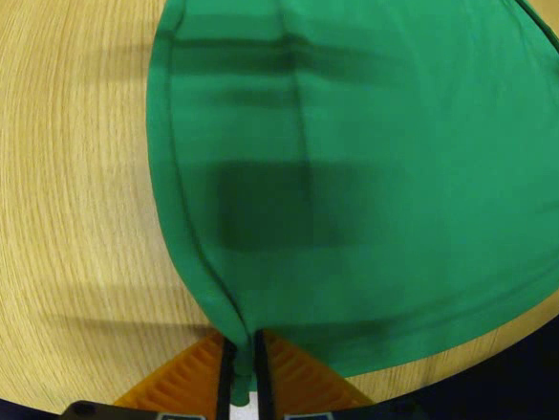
### does point (94, 60) sit further than 0.05 meters away from the lens
yep

### From this vantage point, how far off is point (284, 133)? Give it in meters.
about 0.139 meters

### Using depth, how far is point (78, 190) from point (470, 251)? Give it in meters.
about 0.228 meters

